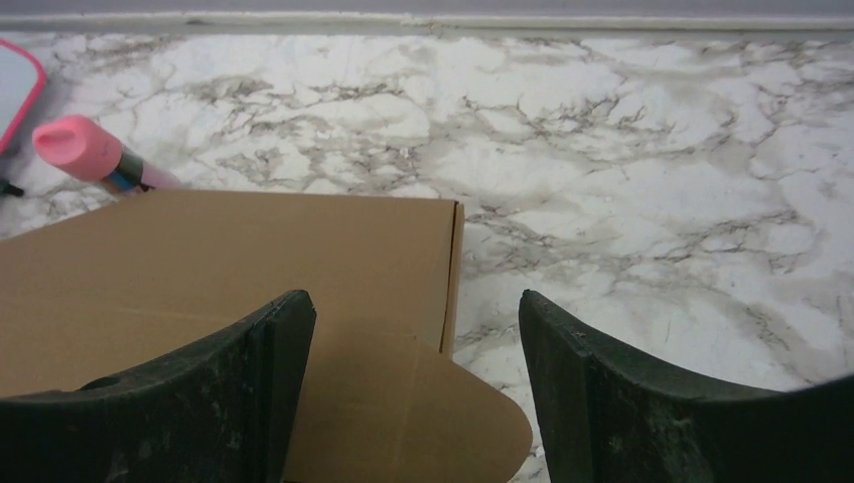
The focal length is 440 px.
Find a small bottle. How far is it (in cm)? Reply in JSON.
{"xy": [73, 143], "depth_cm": 30.6}
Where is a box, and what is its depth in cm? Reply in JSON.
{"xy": [149, 271], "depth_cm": 23.4}
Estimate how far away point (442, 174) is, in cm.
40.9
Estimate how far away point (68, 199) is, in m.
0.441
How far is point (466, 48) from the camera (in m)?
0.457
